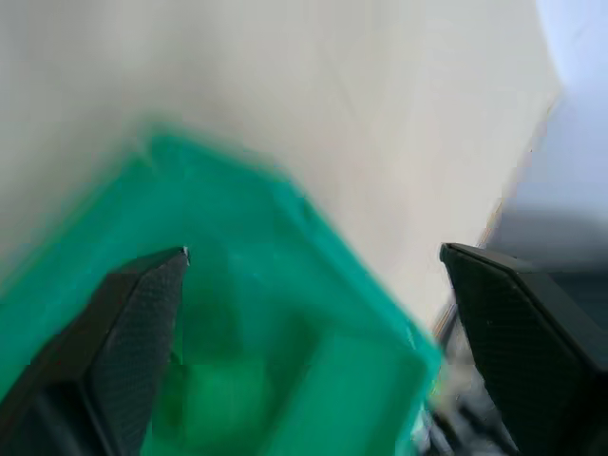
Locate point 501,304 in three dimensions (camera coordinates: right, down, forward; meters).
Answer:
(0.041, 0.016, 0.075)

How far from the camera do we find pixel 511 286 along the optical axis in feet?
0.234

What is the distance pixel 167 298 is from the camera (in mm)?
87

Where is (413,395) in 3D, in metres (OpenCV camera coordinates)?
(0.064, 0.094, 0.209)

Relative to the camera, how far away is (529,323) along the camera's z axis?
0.219 feet

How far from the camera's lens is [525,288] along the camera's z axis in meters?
0.069

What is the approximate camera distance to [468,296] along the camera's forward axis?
0.294 feet

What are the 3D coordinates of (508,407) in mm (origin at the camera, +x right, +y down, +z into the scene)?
(42, 36, 74)

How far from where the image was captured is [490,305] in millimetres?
79

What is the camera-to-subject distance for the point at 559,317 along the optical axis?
0.205 feet

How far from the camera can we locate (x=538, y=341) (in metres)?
0.065

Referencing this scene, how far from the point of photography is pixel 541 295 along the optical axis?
6.7 cm

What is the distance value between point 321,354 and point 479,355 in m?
0.149

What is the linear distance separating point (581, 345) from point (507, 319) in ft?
0.050
